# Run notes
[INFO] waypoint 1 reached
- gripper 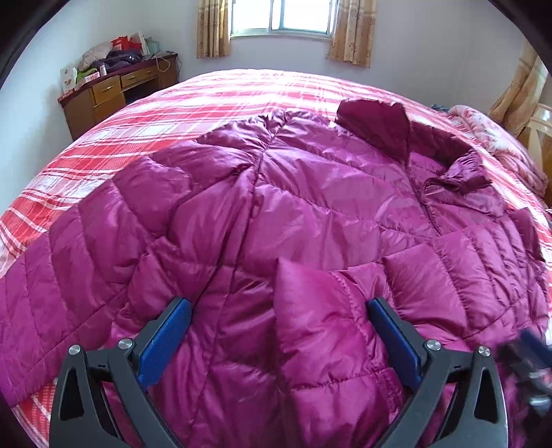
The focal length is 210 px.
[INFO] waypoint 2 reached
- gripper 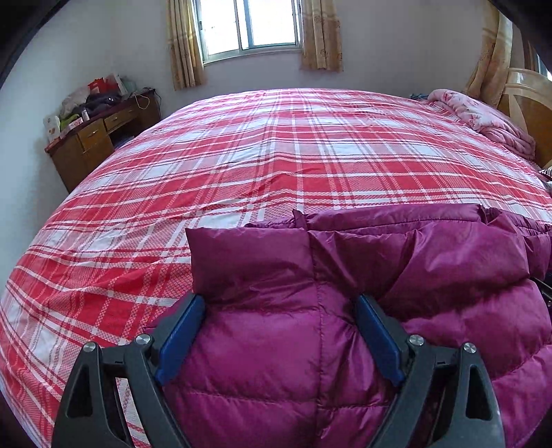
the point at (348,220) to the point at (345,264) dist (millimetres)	26
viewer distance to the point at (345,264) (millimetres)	112
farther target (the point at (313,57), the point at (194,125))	point at (313,57)
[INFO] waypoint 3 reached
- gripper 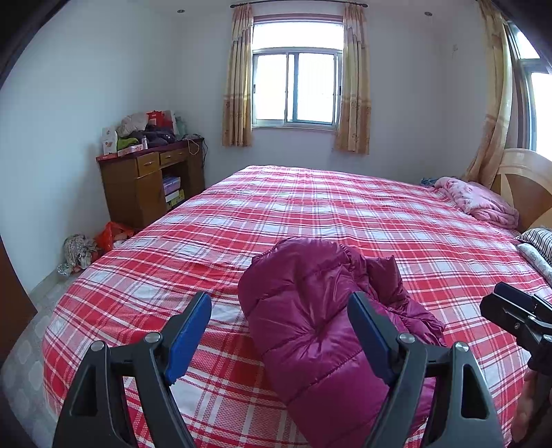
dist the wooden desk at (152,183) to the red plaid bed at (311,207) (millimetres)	1466
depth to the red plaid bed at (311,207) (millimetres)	733
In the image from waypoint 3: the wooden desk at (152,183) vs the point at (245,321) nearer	point at (245,321)
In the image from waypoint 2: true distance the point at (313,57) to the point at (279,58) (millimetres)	299
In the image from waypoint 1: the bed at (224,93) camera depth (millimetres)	445
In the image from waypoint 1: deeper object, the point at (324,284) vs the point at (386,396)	point at (324,284)
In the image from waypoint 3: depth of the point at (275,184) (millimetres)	1014
